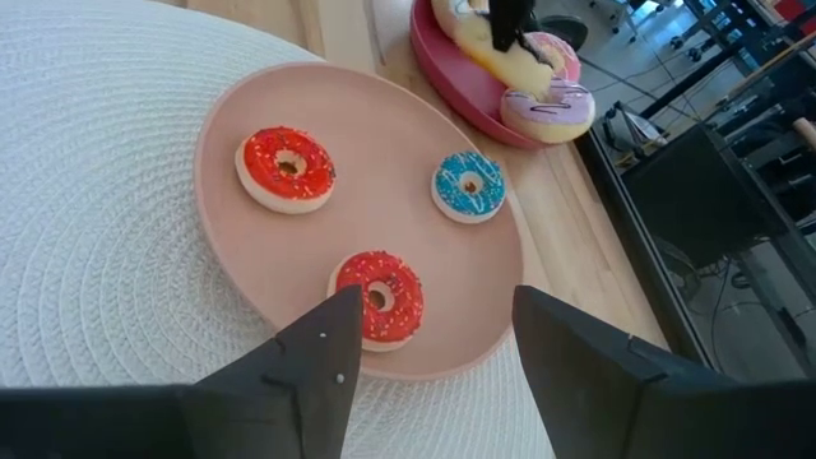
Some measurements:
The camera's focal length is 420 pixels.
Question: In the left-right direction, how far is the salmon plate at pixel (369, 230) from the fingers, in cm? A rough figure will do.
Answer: 3 to the left

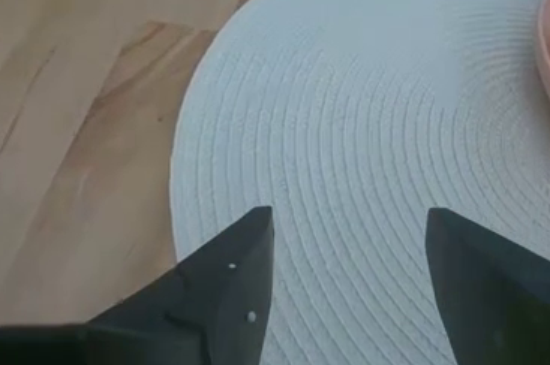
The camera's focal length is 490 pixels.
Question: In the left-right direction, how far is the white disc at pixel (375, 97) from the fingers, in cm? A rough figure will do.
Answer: 2 to the right

